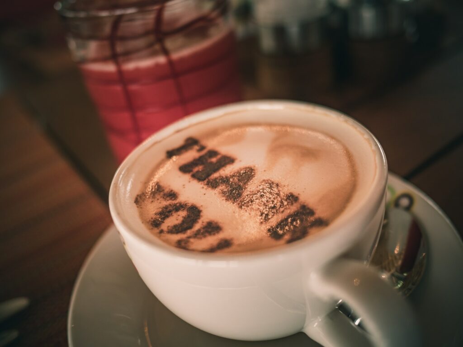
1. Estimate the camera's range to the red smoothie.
about 28.7 cm
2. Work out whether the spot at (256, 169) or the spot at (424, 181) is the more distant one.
the spot at (424, 181)
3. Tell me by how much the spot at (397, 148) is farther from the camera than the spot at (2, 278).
about 3.8 cm
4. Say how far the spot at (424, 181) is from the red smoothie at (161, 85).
about 14.1 cm
